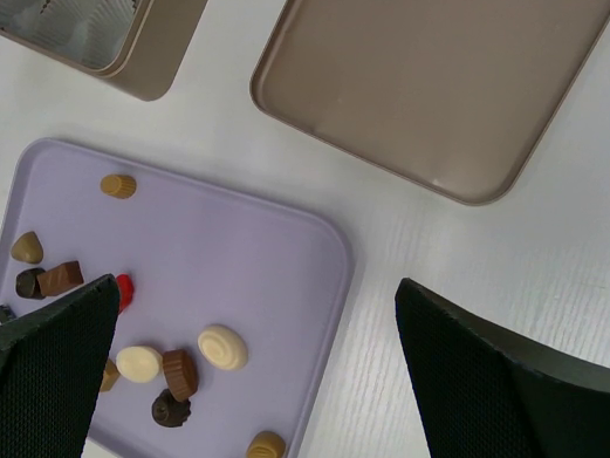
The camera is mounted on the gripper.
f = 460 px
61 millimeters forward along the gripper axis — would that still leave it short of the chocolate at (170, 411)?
Nope

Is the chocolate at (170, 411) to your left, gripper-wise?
Yep

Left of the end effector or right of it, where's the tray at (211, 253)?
left

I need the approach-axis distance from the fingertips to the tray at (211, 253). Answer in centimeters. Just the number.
12.3

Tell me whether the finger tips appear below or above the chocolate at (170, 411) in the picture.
Above

